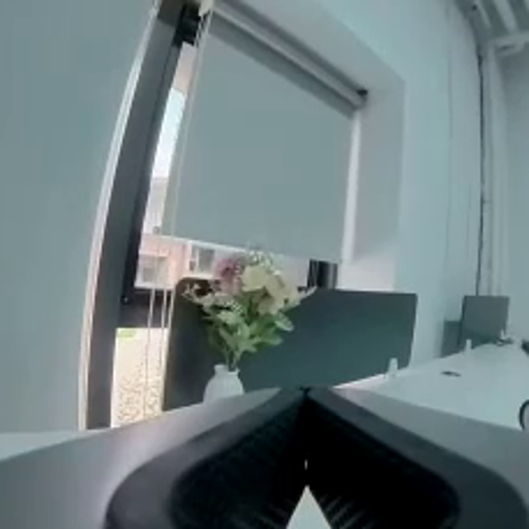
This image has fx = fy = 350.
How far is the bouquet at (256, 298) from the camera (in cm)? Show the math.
Real size: about 13.3 cm
Opposite edges: (208, 328), (285, 281)
Size in pixels = sqrt((285 - 208)^2 + (328 - 281)^2) = 90 px
Distance from the camera = focal length * real size / size in pixels = 350 * 13.3 / 90 = 51.7 cm
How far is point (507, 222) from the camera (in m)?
1.926
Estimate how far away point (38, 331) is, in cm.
51.2
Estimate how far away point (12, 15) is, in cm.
47.2
